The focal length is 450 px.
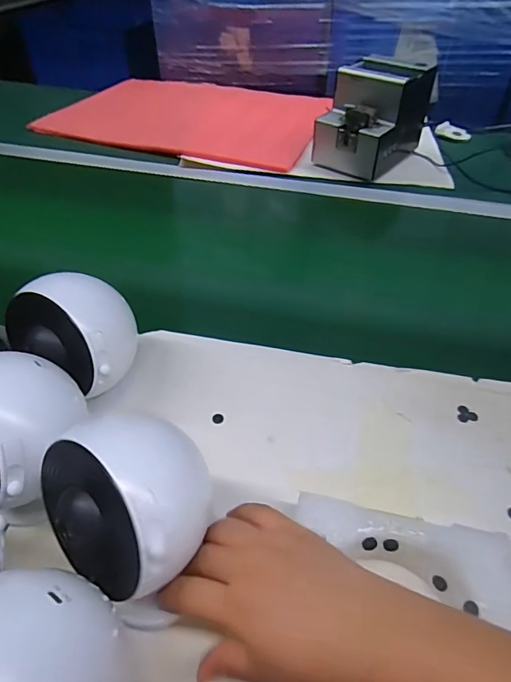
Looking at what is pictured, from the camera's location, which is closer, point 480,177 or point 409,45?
point 480,177

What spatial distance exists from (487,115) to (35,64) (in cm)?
199.9

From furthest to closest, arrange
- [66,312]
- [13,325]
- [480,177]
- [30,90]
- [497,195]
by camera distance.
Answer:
[30,90]
[480,177]
[497,195]
[13,325]
[66,312]

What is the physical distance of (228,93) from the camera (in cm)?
107.8

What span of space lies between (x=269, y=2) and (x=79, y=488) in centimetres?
109.7

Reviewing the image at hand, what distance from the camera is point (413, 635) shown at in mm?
238

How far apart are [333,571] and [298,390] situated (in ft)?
0.684

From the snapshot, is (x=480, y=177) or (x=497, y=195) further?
(x=480, y=177)

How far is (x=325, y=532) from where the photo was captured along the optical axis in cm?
31.2

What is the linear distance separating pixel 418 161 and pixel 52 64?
6.593 feet

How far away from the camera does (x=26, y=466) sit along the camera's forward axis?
28.7cm

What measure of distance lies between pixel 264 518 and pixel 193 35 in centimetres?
114.3

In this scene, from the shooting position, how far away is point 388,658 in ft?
0.761

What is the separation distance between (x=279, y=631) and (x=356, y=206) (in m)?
1.069

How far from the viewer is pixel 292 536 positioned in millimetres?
270

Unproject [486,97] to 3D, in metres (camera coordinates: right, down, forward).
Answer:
(0.517, -0.546, 1.015)

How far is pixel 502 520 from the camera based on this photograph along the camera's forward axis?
36.0 centimetres

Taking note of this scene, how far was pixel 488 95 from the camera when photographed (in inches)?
39.85

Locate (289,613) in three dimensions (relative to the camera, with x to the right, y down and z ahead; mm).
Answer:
(18, 146, 244)

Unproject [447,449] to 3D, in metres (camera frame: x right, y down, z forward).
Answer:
(0.171, 0.097, 0.404)

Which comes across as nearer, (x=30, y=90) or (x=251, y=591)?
(x=251, y=591)

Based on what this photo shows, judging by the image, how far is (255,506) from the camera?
29.3 cm

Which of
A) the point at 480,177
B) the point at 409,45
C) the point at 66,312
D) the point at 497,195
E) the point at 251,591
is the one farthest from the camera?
the point at 409,45
